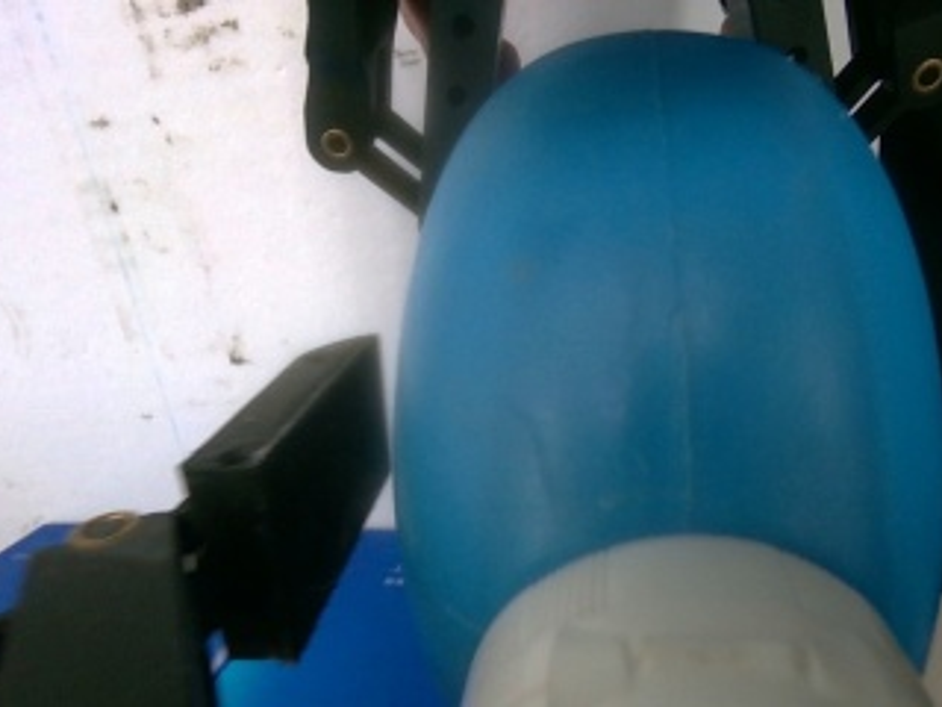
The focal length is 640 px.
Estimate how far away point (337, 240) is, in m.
0.252
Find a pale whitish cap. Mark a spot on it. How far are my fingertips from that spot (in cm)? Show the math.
Where the fingertips would meet: at (611, 396), depth ≈ 11.4 cm
Pale whitish cap: at (687, 620), depth ≈ 5.2 cm
Ahead = object depth − fingertip depth = 5.2 − 11.4 = -6.2 cm
Right of the fingertips ≈ 0.1 cm
Down from the fingertips ≈ 1.4 cm
Straight-line distance = √(ahead² + right² + down²) = √((-6.2)² + 0.1² + 1.4²) = 6.4 cm
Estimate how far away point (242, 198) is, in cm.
25.0
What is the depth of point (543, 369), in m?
0.063
